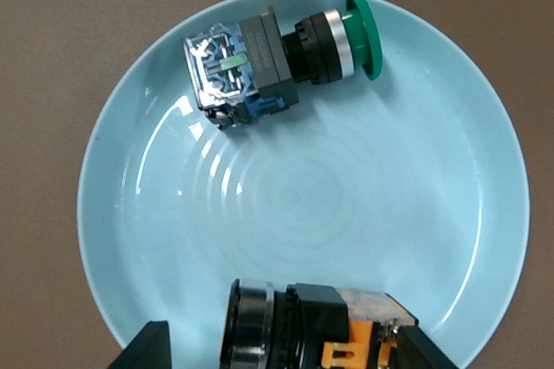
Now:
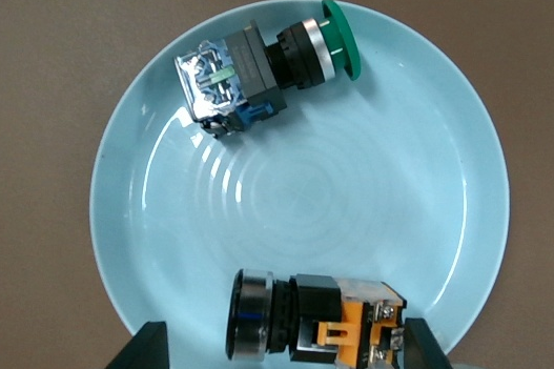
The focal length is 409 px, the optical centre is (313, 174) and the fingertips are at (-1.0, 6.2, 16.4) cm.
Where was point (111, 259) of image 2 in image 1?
[98, 251]
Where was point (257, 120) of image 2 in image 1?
[265, 113]
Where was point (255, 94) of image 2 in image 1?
[268, 85]
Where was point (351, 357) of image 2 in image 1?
out of view
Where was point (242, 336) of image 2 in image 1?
[239, 355]
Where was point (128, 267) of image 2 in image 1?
[116, 261]
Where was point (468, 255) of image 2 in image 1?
[481, 272]
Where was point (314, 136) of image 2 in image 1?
[325, 135]
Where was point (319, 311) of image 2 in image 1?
[325, 330]
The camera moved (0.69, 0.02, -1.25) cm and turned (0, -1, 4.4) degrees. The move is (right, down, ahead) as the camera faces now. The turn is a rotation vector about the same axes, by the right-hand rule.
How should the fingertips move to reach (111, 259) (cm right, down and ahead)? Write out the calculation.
Match in image 1: (98, 251)
Lens distortion: small
Corrected for the turn = (98, 251) rotated by (0, 1, -4.4) degrees = (113, 266)
Parallax in y = 266 - 259 = 7 px, too small to triangulate
Depth ~ 18.0 cm
Right of the camera = (x - centre x) * depth / focal length = (111 - 313) * 18.0 / 409 = -8.9 cm
Down from the camera = (y - centre y) * depth / focal length = (259 - 174) * 18.0 / 409 = 3.7 cm
From the fingertips = (right, down, depth) - fingertips = (-8.9, 3.7, 18.0) - (-1.0, 6.2, 16.4) = (-7.9, -2.5, 1.6) cm
Would the fingertips close on that exact spot? no
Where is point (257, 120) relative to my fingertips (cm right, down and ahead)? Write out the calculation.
Match in image 1: (265, 113)
Lens distortion: small
Corrected for the turn = (265, 113) rotated by (0, 1, -4.4) degrees = (268, 117)
Parallax in x = 268 - 257 = 11 px
Pixels from centre = 268 - 313 = -45 px
Depth = (focal length * move right - pixels from centre * move ahead) / parallax = (409 * 0.69 - (-45) * (-1.25)) / 11 = (282.21 - 56.25) / 11 = 225.96 / 11 = 20.5 cm
Right of the camera = (x - centre x) * depth / focal length = (257 - 313) * 20.5 / 409 = -2.8 cm
Down from the camera = (y - centre y) * depth / focal length = (120 - 174) * 20.5 / 409 = -2.7 cm
From the fingertips = (right, down, depth) - fingertips = (-2.8, -2.7, 20.5) - (-1.0, 6.2, 16.4) = (-1.8, -8.9, 4.1) cm
Would the fingertips close on that exact spot? no
